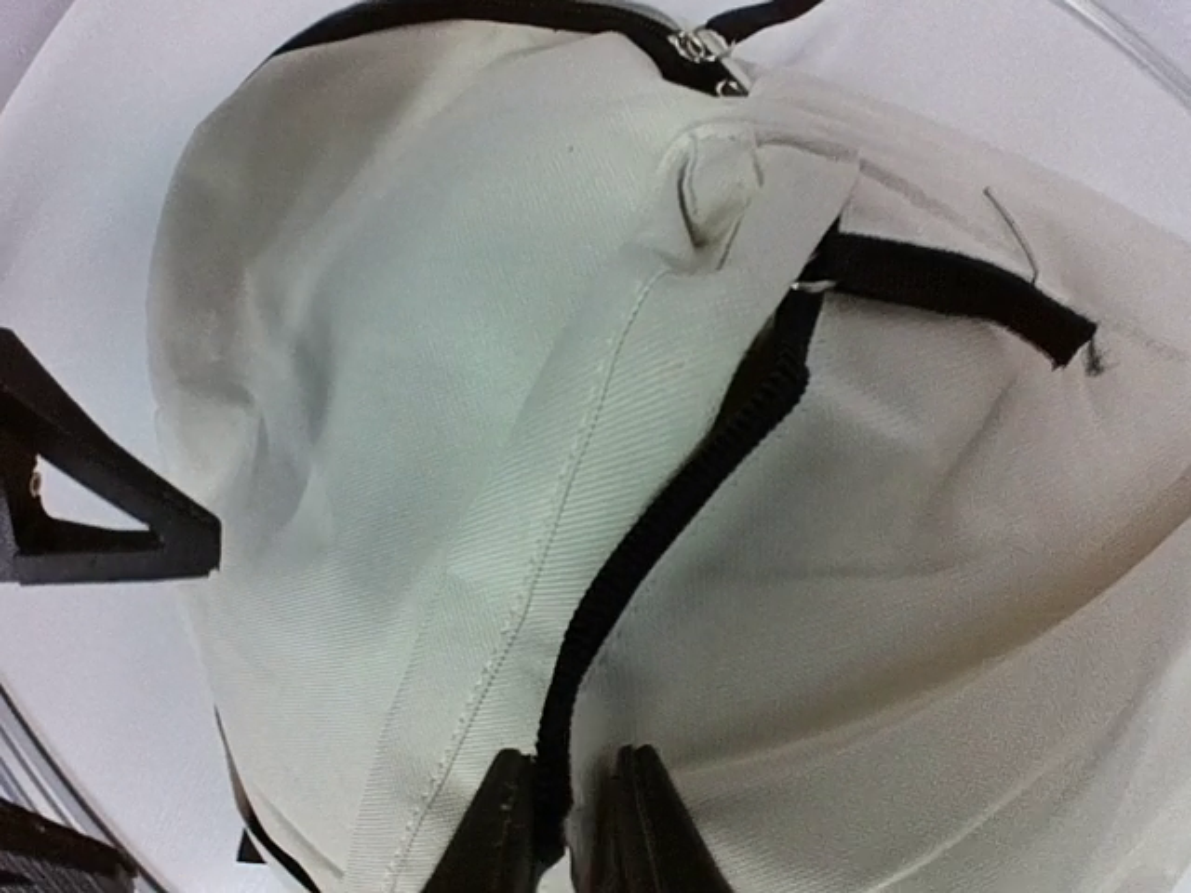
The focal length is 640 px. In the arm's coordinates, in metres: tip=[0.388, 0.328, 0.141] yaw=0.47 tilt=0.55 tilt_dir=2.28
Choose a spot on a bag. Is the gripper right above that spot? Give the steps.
Bag: at (680, 432)
Spot straight below the gripper: (643, 609)
Gap right in the image ≈ 0.013 m
Gap up in the image ≈ 0.054 m
Image right, in the arm's axes = (cos(yaw), sin(yaw)) = (cos(0.47), sin(0.47)) = (0.892, 0.453)
Image up, in the arm's axes = (-sin(yaw), cos(yaw)) = (-0.453, 0.892)
Move = gap right × image right + gap up × image up = 0.013 × (0.892, 0.453) + 0.054 × (-0.453, 0.892) = (-0.013, 0.054) m
New position = tip + move = (0.388, 0.328) + (-0.013, 0.054) = (0.375, 0.382) m
Length of the move = √((-0.013)² + 0.054²) = 0.056 m
Lined up (within 0.02 m)? 0.056 ≥ 0.02, so no
